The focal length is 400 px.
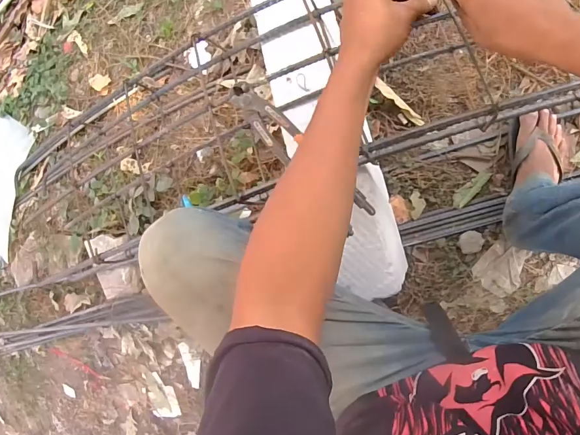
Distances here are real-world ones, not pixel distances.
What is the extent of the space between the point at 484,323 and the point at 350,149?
0.511 metres

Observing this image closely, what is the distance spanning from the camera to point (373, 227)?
1.719 ft

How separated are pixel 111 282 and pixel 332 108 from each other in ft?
2.654

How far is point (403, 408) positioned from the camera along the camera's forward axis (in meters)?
0.305

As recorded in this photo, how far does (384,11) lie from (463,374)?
1.183ft

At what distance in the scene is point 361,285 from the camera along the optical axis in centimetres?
53.3

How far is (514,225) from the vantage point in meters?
0.573

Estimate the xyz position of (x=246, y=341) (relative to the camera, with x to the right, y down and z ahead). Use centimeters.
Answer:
(-3.5, 9.2, 29.5)

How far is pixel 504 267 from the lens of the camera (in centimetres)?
65.4

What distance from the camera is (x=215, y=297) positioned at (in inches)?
14.97

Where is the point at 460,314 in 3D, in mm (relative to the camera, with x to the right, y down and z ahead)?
(312, 181, 682)

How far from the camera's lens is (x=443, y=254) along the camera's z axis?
68.7 cm

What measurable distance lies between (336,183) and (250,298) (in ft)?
0.392

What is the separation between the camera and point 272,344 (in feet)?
0.961

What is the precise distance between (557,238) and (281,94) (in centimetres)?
42.9

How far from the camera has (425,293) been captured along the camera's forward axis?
701 millimetres

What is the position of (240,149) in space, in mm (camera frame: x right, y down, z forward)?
(-101, -133, 790)
